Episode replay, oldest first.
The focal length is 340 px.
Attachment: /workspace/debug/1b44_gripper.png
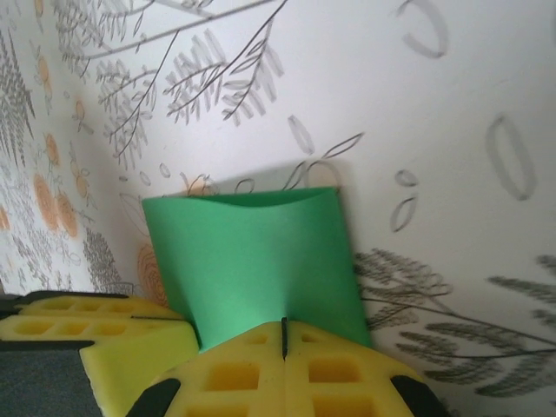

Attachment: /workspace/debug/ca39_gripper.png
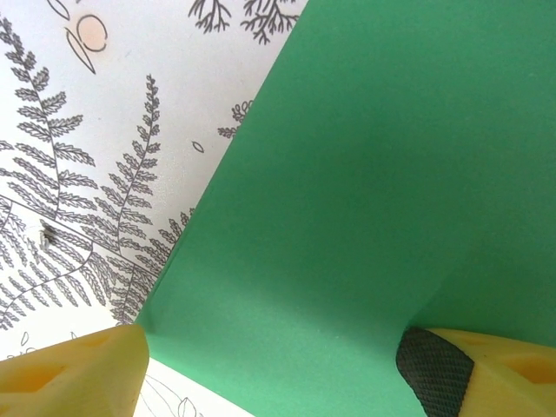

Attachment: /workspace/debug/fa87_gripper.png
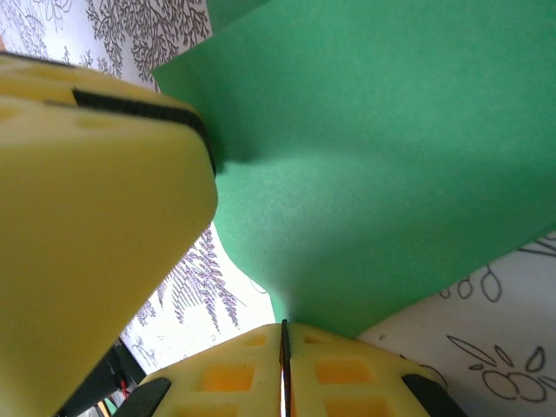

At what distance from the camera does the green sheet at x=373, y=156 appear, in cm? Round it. 5 centimeters.
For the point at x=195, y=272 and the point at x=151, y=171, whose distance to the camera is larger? The point at x=195, y=272.
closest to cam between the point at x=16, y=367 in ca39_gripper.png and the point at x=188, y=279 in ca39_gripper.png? The point at x=16, y=367 in ca39_gripper.png.
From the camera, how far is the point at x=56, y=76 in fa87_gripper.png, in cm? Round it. 6 centimeters.
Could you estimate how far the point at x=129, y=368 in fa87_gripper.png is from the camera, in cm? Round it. 34 centimeters.
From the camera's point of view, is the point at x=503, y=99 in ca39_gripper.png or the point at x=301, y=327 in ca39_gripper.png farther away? The point at x=301, y=327 in ca39_gripper.png.
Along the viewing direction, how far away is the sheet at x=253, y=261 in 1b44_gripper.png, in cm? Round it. 9 centimeters.
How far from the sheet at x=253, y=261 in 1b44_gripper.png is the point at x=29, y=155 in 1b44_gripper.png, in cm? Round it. 22 centimeters.
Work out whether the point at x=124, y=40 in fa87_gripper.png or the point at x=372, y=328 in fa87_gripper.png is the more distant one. The point at x=124, y=40 in fa87_gripper.png.
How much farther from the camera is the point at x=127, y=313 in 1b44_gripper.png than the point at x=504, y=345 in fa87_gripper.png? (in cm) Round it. 8 centimeters.
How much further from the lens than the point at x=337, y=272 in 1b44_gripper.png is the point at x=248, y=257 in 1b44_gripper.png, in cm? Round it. 2 centimeters.
